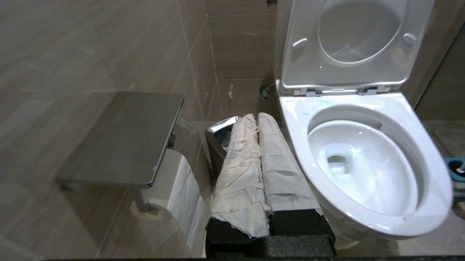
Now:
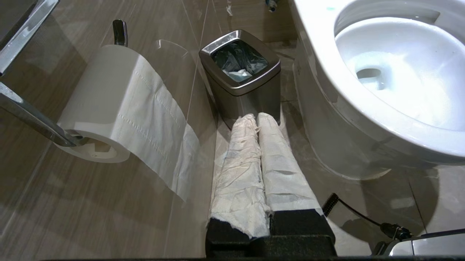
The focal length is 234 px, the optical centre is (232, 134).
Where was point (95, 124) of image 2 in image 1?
[159, 200]
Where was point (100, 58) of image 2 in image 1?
[161, 157]
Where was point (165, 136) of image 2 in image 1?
[189, 206]
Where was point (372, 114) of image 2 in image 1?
[331, 197]
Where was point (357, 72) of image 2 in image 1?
[328, 157]
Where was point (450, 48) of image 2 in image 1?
[391, 149]
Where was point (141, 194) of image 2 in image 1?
[156, 248]
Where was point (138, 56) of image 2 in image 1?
[182, 156]
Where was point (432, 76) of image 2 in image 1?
[381, 167]
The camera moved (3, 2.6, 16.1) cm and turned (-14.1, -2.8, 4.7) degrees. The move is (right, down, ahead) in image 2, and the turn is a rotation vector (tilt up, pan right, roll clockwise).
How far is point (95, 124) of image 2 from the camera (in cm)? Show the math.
Match in image 1: (159, 200)
Lens distortion: small
Corrected for the turn = (159, 200) rotated by (14.1, 2.8, -4.7) degrees = (177, 145)
Disparity in x = 177 - 95 = 82 px
Pixels from centre = 177 - 232 = -55 px
Depth = (focal length * move right - pixels from centre * move ahead) / disparity = (234 * 3 - (-55) * 16.1) / 82 = (702 - (-885.5)) / 82 = 1587.5 / 82 = 19.4 cm
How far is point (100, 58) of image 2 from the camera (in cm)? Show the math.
Match in image 1: (161, 157)
Lens distortion: small
Corrected for the turn = (161, 157) rotated by (14.1, 2.8, -4.7) degrees = (173, 104)
Disparity in x = 173 - 100 = 73 px
Pixels from centre = 173 - 232 = -59 px
Depth = (focal length * move right - pixels from centre * move ahead) / disparity = (234 * 3 - (-59) * 16.1) / 73 = (702 - (-949.9)) / 73 = 1651.9 / 73 = 22.6 cm
